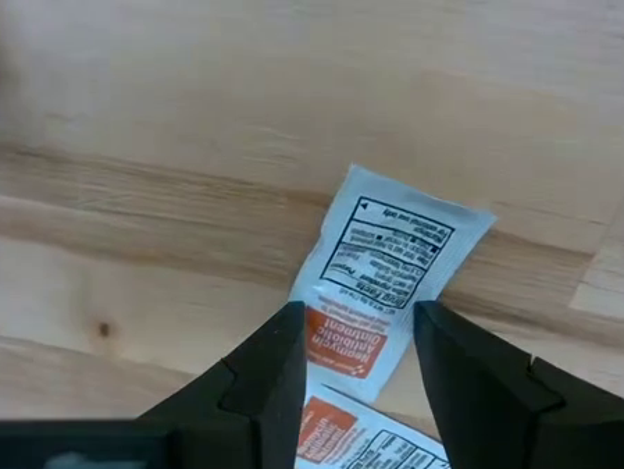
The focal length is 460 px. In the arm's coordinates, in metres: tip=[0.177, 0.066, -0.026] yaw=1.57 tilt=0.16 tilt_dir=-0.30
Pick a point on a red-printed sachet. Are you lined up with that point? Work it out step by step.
Red-printed sachet: at (377, 279)
Going straight down, the gripper lands at: (373, 325)
Error right in the image ≈ 0.000 m
Error up in the image ≈ 0.014 m
Image right, in the arm's axes = (cos(yaw), sin(yaw)) = (cos(1.57), sin(1.57)) = (0.001, 1.000)
Image up, in the arm's axes = (-sin(yaw), cos(yaw)) = (-1.000, 0.001)
Move = error right * image right + error up * image up = 0.000 * (0.001, 1.000) + 0.014 * (-1.000, 0.001) = (-0.014, 0.000) m
Goal = tip + move = (0.177, 0.066) + (-0.014, 0.000) = (0.163, 0.066) m
Distance to move = sqrt((-0.014)^2 + 0.000^2) = 0.014 m
Lined up (within 0.02 m)? 0.014 < 0.02, so yes
